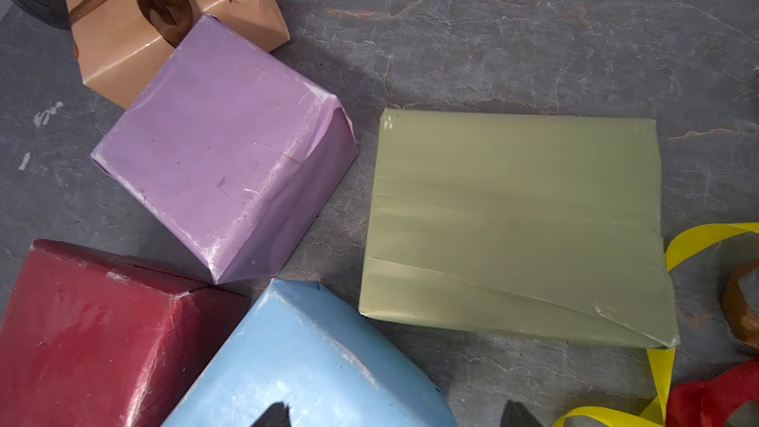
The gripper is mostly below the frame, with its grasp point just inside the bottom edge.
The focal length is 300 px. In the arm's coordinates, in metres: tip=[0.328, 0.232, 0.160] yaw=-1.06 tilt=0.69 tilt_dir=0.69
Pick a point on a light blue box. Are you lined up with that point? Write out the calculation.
Light blue box: at (304, 354)
Where the gripper would land if lowered straight down: (417, 369)
Gap right in the picture ≈ -0.061 m
Gap up in the picture ≈ 0.011 m
Picture right, in the arm's axes = (cos(yaw), sin(yaw)) = (cos(-1.06), sin(-1.06)) = (0.489, -0.872)
Picture up, in the arm's axes = (-sin(yaw), cos(yaw)) = (0.872, 0.489)
Move = gap right · picture right + gap up · picture up = -0.061 · (0.489, -0.872) + 0.011 · (0.872, 0.489) = (-0.020, 0.059) m
Goal = tip + move = (0.328, 0.232) + (-0.020, 0.059) = (0.308, 0.291) m
Distance to move = √((-0.020)² + 0.059²) = 0.062 m
Lined up (within 0.02 m)? 0.062 ≥ 0.02, so no
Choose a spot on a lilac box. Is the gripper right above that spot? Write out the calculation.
Lilac box: at (232, 150)
Where the gripper would land if lowered straight down: (417, 369)
Gap right in the picture ≈ -0.119 m
Gap up in the picture ≈ 0.131 m
Picture right, in the arm's axes = (cos(yaw), sin(yaw)) = (cos(-1.06), sin(-1.06)) = (0.489, -0.872)
Picture up, in the arm's axes = (-sin(yaw), cos(yaw)) = (0.872, 0.489)
Move = gap right · picture right + gap up · picture up = -0.119 · (0.489, -0.872) + 0.131 · (0.872, 0.489) = (0.056, 0.168) m
Goal = tip + move = (0.328, 0.232) + (0.056, 0.168) = (0.384, 0.400) m
Distance to move = √(0.056² + 0.168²) = 0.177 m
Lined up (within 0.02 m)? 0.177 ≥ 0.02, so no
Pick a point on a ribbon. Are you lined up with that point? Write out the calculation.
Ribbon: at (169, 5)
Where the gripper would land if lowered straight down: (417, 369)
Gap right in the picture ≈ -0.199 m
Gap up in the picture ≈ 0.261 m
Picture right, in the arm's axes = (cos(yaw), sin(yaw)) = (cos(-1.06), sin(-1.06)) = (0.489, -0.872)
Picture up, in the arm's axes = (-sin(yaw), cos(yaw)) = (0.872, 0.489)
Move = gap right · picture right + gap up · picture up = -0.199 · (0.489, -0.872) + 0.261 · (0.872, 0.489) = (0.130, 0.301) m
Goal = tip + move = (0.328, 0.232) + (0.130, 0.301) = (0.458, 0.533) m
Distance to move = √(0.130² + 0.301²) = 0.328 m
Lined up (within 0.02 m)? 0.328 ≥ 0.02, so no
